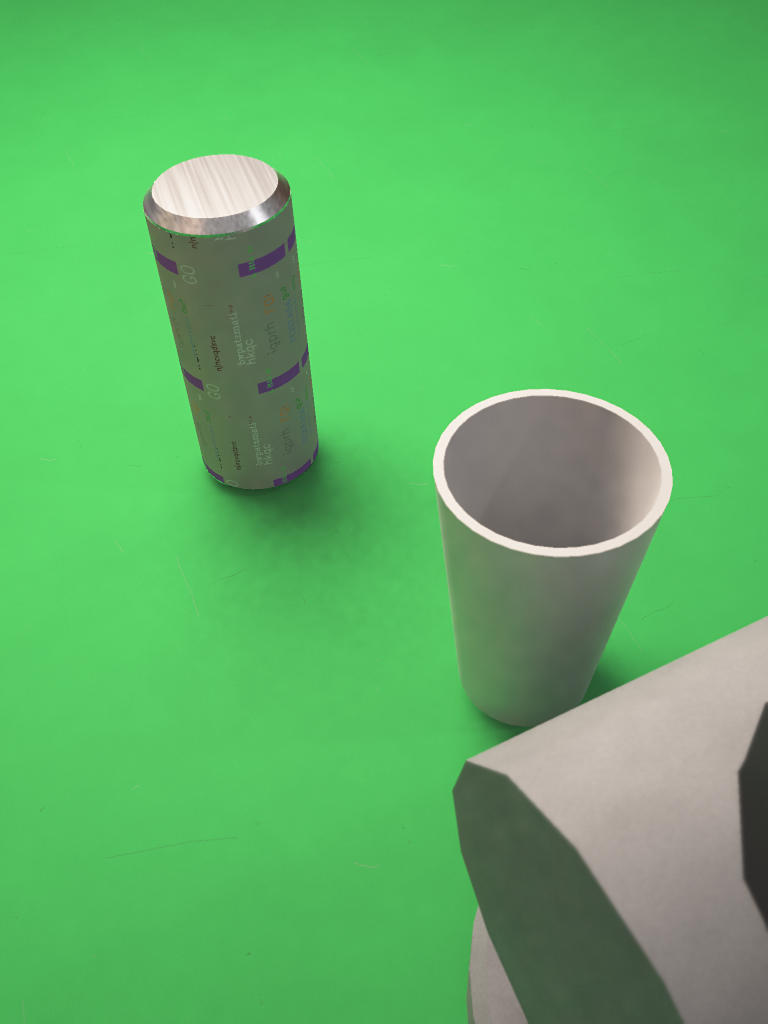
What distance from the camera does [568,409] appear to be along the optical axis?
30.2 cm

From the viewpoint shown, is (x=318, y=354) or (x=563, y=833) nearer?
(x=563, y=833)

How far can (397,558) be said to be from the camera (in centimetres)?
39.6

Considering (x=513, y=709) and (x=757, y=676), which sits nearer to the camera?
(x=757, y=676)

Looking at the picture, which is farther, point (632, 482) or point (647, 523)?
point (632, 482)

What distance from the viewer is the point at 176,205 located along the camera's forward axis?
1.091 ft

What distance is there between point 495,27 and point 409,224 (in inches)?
11.90

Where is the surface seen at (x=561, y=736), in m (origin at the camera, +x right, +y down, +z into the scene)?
(0.035, 0.044, 0.189)

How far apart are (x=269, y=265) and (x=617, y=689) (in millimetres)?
207

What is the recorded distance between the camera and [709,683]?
0.188m

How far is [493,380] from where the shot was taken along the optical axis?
18.54 inches

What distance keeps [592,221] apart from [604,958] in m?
0.482

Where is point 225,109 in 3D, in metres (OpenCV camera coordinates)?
(-0.113, -0.287, 0.682)

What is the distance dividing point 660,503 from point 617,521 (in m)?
0.044

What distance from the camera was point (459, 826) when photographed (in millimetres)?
224

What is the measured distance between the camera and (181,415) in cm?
46.0

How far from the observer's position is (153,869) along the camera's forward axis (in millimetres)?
310
